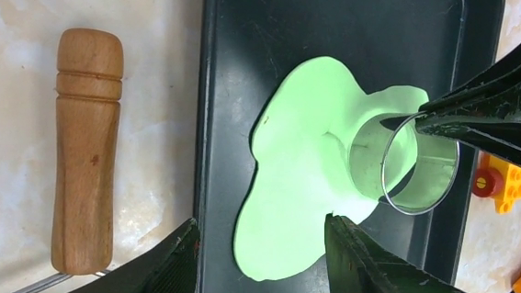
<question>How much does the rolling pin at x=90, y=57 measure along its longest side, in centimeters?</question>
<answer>11.4 centimeters.</answer>
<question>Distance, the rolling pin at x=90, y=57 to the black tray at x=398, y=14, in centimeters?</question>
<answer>21.6 centimeters.</answer>
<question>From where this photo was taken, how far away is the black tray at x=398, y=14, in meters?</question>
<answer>0.287 meters.</answer>
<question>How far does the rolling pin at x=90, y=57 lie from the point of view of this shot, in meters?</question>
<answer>0.175 meters.</answer>
